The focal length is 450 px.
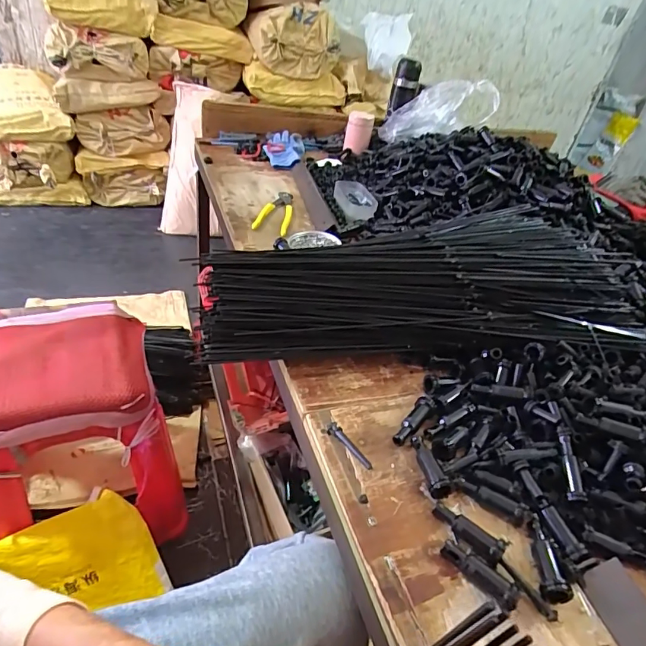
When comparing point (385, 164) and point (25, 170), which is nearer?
point (385, 164)

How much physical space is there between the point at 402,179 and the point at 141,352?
2.050ft

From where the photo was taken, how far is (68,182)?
80.46 inches

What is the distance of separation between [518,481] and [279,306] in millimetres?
306

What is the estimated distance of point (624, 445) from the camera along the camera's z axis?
1.485 ft

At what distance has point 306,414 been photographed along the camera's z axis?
1.611 ft

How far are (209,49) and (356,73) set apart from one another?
0.658 meters

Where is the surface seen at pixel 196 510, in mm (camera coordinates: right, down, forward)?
(-319, 474, 1145)

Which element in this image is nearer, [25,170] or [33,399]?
[33,399]

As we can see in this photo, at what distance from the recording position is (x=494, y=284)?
1.918ft

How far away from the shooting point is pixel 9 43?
2.038 m

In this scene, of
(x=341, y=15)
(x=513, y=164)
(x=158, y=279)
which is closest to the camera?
(x=513, y=164)

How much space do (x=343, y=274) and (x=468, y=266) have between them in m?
0.169

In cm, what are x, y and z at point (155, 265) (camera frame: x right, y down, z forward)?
(-67.2, -23.2, 182.0)

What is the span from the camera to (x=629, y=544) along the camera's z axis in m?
0.414

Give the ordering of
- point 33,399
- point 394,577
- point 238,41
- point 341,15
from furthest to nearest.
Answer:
1. point 341,15
2. point 238,41
3. point 33,399
4. point 394,577

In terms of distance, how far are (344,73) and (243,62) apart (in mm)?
462

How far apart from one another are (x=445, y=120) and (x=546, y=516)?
3.049 ft

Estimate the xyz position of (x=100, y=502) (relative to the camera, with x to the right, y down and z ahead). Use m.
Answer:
(-0.451, 0.362, 0.920)

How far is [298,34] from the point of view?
1.897m

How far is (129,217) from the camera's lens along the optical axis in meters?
2.150

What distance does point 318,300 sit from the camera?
539 millimetres

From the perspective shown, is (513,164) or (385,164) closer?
(513,164)
